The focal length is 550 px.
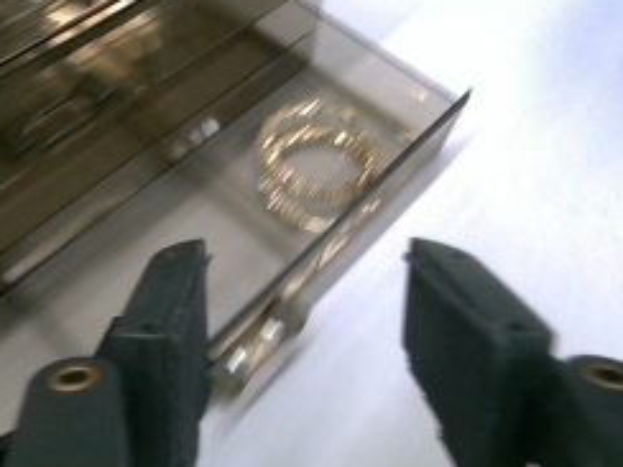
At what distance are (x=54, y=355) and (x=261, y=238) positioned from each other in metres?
0.07

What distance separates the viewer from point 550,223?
0.682 feet

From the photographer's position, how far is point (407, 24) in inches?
10.36

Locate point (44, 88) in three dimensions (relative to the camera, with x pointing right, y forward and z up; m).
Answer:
(-0.067, 0.133, 0.037)

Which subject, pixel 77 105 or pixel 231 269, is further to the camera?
pixel 231 269

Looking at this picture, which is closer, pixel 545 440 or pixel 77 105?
pixel 545 440

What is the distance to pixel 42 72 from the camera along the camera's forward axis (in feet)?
0.42

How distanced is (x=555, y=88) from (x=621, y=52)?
46 mm

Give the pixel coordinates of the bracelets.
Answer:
(320,164)

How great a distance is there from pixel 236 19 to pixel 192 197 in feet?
0.20

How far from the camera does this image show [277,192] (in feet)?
0.65

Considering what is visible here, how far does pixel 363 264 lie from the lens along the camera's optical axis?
0.19 m

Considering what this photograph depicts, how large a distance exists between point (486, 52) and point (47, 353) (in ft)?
0.72

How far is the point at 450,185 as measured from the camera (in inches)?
8.35

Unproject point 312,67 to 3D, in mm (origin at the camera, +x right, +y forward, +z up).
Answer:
(0, 232, 69)

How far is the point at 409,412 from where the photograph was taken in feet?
0.53

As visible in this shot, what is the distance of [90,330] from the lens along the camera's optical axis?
0.521 feet

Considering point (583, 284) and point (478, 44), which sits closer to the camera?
point (583, 284)
